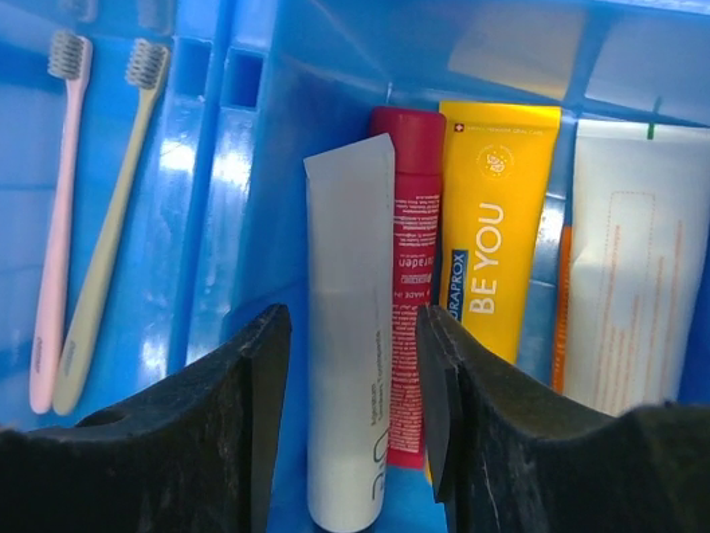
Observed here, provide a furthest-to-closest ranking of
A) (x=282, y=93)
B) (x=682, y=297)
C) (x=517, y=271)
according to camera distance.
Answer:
(x=517, y=271), (x=682, y=297), (x=282, y=93)

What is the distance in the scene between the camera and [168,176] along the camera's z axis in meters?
0.119

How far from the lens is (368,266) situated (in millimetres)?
172

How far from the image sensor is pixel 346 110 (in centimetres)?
16.5

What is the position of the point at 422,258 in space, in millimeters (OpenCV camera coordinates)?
(25, -3, 196)

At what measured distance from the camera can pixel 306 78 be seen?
0.428ft

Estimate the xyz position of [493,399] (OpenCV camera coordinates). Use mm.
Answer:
(21, 20, 80)

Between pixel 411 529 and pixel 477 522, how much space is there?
19.0 cm

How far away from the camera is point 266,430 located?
109mm

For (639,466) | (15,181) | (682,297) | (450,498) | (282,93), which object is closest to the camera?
(639,466)

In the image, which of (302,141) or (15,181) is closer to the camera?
(302,141)

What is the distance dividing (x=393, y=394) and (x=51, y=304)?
0.558 feet

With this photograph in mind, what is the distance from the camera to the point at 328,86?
14.6 centimetres

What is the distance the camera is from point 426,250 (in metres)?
0.196

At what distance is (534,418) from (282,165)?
0.085 metres

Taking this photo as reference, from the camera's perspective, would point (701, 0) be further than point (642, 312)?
No

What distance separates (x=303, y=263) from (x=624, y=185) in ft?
0.380

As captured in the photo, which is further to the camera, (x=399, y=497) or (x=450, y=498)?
(x=399, y=497)

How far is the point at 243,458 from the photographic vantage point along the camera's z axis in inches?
3.60

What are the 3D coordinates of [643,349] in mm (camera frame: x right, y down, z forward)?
(93, 27, 167)

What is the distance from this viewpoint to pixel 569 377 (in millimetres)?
181

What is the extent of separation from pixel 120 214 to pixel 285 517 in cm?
14.9

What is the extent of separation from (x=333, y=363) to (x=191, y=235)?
74 mm
